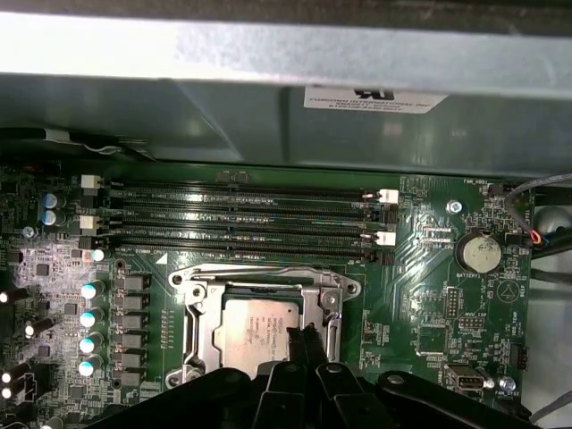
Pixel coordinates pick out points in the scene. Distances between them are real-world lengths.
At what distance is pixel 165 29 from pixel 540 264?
236mm

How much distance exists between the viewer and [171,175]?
190 millimetres

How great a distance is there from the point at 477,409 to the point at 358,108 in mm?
81

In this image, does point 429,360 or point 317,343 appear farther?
point 429,360

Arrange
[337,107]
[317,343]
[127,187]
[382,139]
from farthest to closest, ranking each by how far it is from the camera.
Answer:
[127,187] → [317,343] → [382,139] → [337,107]

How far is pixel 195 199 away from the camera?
189 mm

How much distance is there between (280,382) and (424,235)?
0.399 feet

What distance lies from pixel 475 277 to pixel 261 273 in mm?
115

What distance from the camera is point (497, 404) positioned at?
0.618 ft

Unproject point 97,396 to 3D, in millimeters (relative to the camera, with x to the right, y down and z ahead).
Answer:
(-103, 97, 194)

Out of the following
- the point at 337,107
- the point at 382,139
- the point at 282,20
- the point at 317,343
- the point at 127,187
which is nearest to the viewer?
the point at 282,20

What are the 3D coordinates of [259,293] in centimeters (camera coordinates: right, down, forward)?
(-1.3, 3.8, 18.7)

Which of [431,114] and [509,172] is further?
[509,172]

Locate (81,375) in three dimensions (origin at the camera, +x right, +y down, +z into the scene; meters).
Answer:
(-0.112, 0.085, 0.193)

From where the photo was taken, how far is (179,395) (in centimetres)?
9.5

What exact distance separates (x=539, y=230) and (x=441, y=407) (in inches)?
6.32

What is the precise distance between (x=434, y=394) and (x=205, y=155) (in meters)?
0.145

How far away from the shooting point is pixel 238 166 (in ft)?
0.620

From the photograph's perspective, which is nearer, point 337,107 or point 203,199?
point 337,107

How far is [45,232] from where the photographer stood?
0.191 m

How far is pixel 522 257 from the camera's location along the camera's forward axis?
0.621ft

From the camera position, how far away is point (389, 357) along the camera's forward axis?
191mm

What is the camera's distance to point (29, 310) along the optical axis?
0.632 ft
